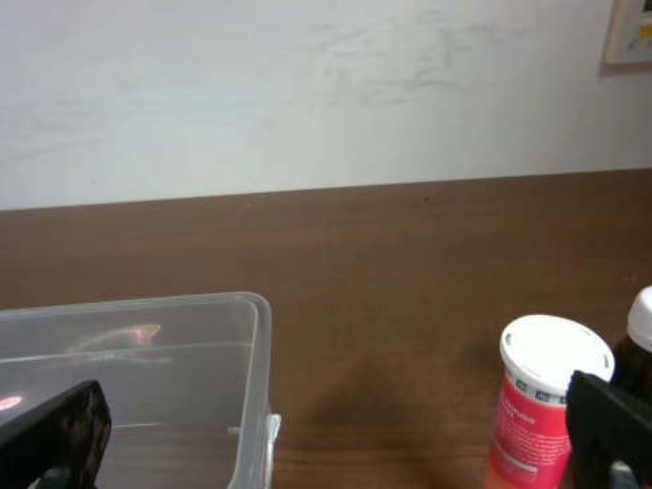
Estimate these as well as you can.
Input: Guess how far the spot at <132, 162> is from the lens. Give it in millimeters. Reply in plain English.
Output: The range from the camera to the spot at <132, 162> is 611 mm.
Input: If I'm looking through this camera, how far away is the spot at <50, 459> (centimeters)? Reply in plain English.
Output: The spot at <50, 459> lies at roughly 7.0 cm from the camera.
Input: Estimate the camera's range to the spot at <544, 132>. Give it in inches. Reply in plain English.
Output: Seen from the camera, the spot at <544, 132> lies at a depth of 23.4 in.
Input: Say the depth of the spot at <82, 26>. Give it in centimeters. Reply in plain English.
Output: From where the picture was taken, the spot at <82, 26> is about 52.9 cm away.
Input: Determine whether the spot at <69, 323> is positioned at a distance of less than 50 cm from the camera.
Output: yes
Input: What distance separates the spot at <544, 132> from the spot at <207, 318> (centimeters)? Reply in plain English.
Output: The direct distance between the spot at <544, 132> and the spot at <207, 318> works out to 53.7 cm.
